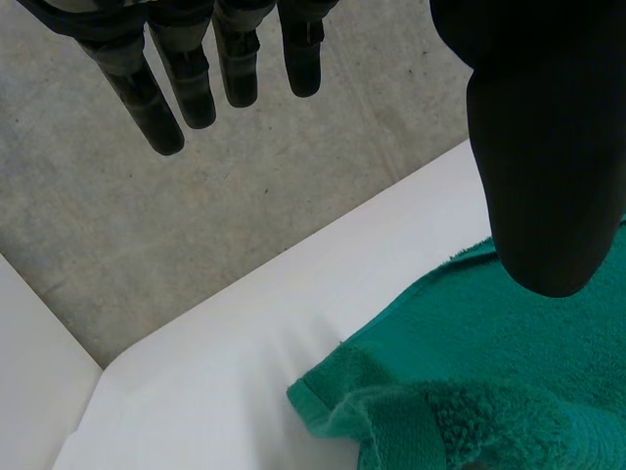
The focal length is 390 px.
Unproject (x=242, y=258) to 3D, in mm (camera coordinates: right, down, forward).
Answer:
(-115, 32, 618)

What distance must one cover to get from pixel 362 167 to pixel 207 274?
307 mm

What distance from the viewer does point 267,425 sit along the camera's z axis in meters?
0.284

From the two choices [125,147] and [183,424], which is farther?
[125,147]

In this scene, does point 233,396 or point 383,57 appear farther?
point 383,57

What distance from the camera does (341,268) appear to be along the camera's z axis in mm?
465

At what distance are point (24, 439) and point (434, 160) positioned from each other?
672 millimetres

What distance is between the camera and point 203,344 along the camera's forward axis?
466mm

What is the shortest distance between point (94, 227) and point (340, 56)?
0.450 m

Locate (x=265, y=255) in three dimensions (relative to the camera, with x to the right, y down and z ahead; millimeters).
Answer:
(-79, 27, 628)

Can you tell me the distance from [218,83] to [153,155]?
0.459 feet

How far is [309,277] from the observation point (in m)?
0.486

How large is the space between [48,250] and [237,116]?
12.98 inches

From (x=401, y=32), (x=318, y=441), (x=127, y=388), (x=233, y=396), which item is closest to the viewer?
(x=318, y=441)

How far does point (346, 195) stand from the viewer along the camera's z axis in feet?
2.121

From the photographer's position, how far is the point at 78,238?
546 mm

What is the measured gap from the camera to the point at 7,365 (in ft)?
1.376

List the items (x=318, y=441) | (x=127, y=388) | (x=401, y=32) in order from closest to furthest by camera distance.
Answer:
(x=318, y=441)
(x=127, y=388)
(x=401, y=32)

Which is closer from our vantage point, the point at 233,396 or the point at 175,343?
the point at 233,396

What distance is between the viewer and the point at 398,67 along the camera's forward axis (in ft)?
2.059

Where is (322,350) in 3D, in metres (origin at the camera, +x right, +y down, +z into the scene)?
(0.007, 0.098, 0.337)

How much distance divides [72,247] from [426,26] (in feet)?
2.124

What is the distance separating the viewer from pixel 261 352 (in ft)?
1.249
